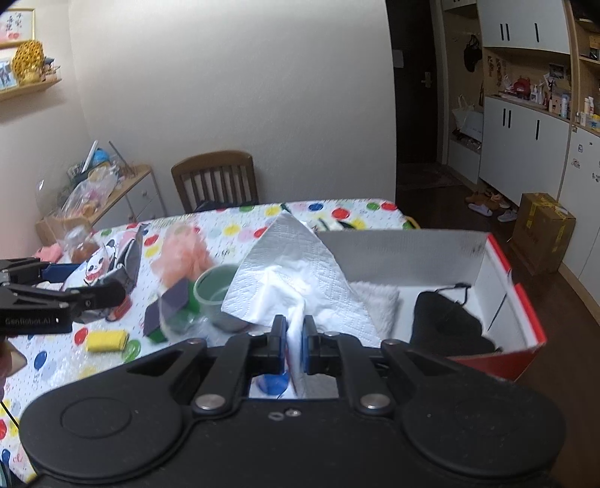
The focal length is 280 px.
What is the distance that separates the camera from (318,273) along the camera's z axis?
0.168 m

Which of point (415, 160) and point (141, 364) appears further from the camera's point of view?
point (415, 160)

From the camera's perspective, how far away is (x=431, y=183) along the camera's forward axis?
2387 millimetres

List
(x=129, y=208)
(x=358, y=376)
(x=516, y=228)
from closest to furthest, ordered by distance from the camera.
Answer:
(x=358, y=376) < (x=129, y=208) < (x=516, y=228)

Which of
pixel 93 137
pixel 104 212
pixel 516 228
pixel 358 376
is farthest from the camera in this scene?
pixel 516 228

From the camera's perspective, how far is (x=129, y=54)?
0.898m

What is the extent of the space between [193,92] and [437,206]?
76.34 inches

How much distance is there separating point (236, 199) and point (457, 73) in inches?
101.84

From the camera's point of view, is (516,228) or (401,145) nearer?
(516,228)

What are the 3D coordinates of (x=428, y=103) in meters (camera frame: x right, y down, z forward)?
(1.407, -1.600, 2.368)

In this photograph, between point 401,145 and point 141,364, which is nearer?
point 141,364

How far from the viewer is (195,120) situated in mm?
1142

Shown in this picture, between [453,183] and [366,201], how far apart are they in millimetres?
2276

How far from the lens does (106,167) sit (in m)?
0.986

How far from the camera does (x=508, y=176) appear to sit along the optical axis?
1.637 m

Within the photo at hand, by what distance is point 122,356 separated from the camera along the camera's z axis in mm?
365

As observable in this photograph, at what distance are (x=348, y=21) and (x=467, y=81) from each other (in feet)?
6.669

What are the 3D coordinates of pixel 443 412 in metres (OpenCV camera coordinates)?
(0.035, 0.037, 0.051)

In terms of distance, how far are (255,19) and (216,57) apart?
0.250 m

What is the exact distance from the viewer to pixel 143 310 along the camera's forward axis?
451 mm

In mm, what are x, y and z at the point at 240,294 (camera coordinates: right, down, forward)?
(-34, 25, 175)

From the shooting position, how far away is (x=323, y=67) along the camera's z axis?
1025 millimetres

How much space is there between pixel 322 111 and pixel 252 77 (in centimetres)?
35.7
